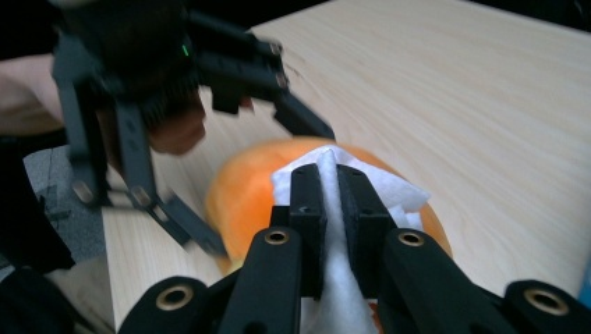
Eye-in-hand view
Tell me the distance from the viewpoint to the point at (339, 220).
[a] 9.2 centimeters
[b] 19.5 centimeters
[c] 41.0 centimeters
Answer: [a]
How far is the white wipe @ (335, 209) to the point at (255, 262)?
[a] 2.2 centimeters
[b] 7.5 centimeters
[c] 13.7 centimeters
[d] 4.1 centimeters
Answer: [d]
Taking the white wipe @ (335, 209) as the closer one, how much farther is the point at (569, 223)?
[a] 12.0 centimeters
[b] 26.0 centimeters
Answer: [a]
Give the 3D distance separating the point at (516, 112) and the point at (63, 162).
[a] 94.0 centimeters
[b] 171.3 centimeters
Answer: [b]
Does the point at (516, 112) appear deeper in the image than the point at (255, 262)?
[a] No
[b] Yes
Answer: [b]
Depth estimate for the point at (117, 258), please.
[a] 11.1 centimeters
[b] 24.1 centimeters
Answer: [b]
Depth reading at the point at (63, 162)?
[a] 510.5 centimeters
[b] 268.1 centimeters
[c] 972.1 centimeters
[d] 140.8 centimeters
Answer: [d]
